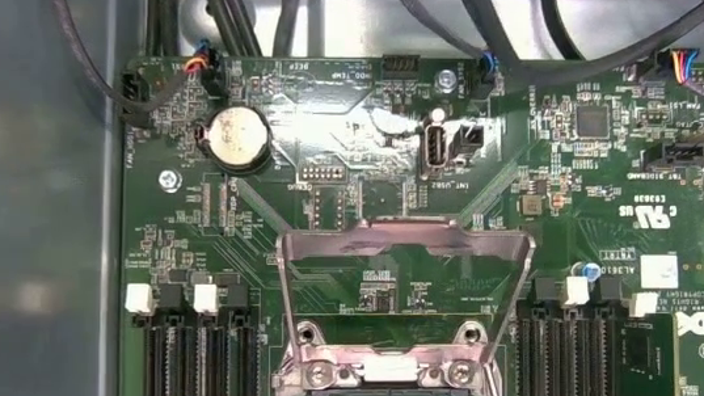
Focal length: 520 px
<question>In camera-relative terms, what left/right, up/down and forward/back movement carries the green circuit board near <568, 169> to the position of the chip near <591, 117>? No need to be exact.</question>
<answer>right by 1 cm / up by 2 cm / forward by 0 cm</answer>
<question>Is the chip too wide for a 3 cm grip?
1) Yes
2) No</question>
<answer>2</answer>
